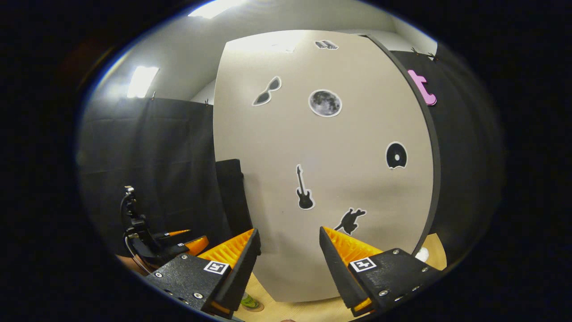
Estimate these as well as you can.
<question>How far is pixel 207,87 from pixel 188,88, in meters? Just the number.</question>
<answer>0.5</answer>
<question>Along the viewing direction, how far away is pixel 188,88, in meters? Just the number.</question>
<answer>1.8</answer>
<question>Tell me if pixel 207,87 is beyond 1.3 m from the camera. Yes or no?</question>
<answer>yes</answer>
